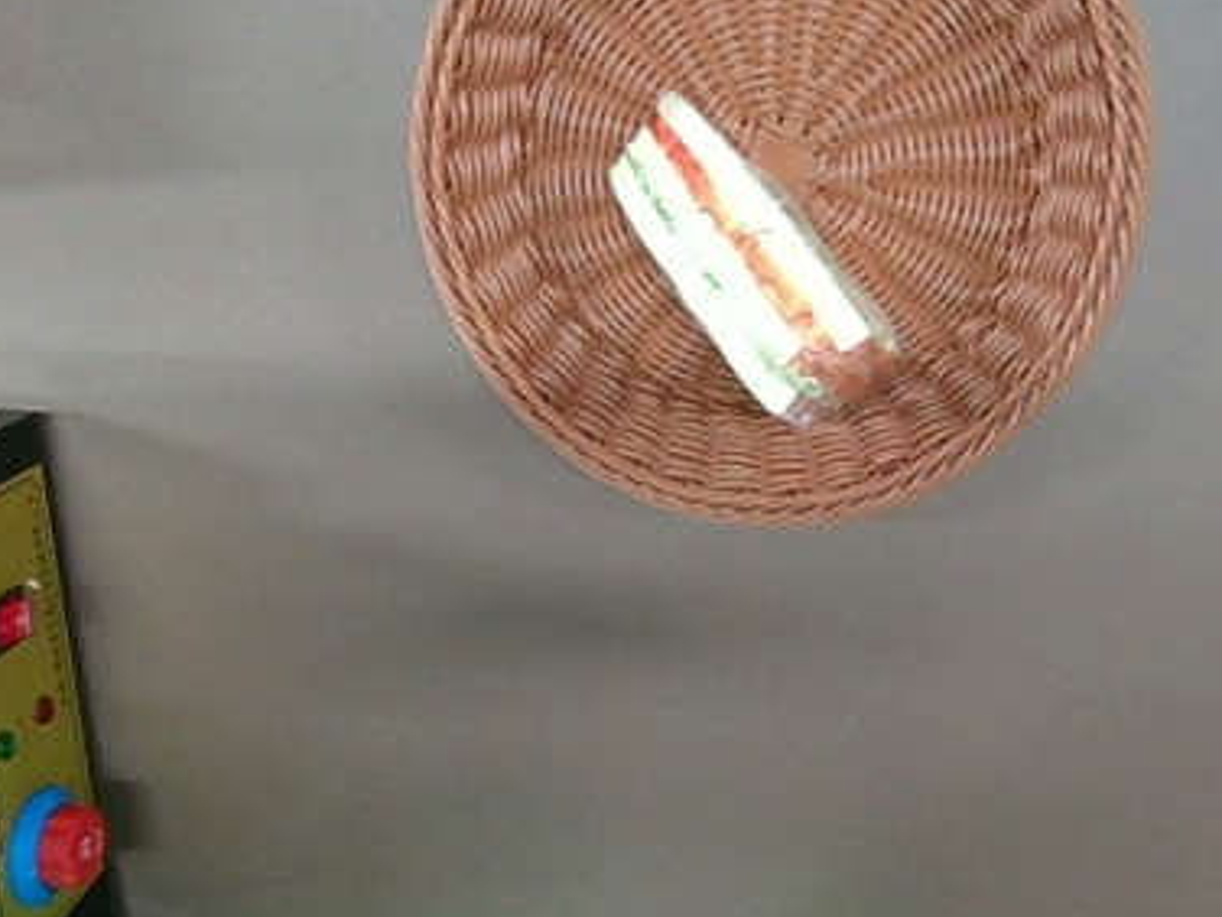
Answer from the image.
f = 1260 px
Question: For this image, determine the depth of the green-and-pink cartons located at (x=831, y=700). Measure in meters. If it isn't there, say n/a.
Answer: n/a

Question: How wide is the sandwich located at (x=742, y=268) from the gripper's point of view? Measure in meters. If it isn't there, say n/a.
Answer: 0.055 metres

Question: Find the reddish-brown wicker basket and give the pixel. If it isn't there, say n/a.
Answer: (x=515, y=268)

